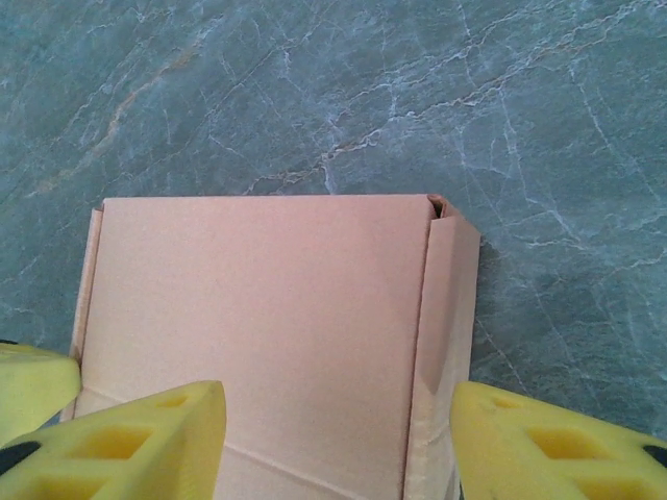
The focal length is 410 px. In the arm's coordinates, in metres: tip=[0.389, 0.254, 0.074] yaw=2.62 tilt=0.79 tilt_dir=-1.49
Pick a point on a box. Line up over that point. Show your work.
Box: at (327, 306)
Going straight down, the gripper lands at: (364, 391)
Error right in the image ≈ -0.010 m
Error up in the image ≈ 0.022 m
Image right, in the arm's axes = (cos(yaw), sin(yaw)) = (cos(2.62), sin(2.62)) = (-0.867, 0.498)
Image up, in the arm's axes = (-sin(yaw), cos(yaw)) = (-0.498, -0.867)
Move = error right · image right + error up · image up = -0.010 · (-0.867, 0.498) + 0.022 · (-0.498, -0.867) = (-0.002, -0.024) m
New position = tip + move = (0.389, 0.254) + (-0.002, -0.024) = (0.387, 0.230) m
Distance to move = √((-0.002)² + (-0.024)²) = 0.024 m
Lined up to begin with (within 0.02 m)? 0.024 ≥ 0.02, so no
